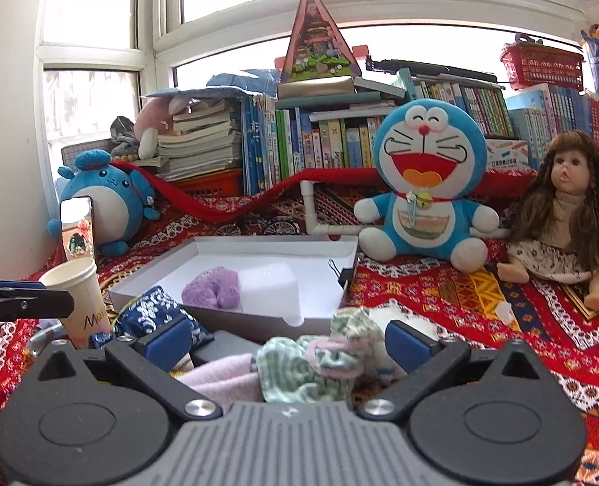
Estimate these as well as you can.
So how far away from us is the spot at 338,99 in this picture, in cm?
56.1cm.
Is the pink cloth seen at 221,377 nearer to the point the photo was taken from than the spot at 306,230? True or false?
True.
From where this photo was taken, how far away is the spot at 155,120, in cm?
62.5cm.
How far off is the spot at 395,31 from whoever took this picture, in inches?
24.5in.
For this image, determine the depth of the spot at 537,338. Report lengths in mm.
228mm.
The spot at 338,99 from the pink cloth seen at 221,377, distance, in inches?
21.7in.
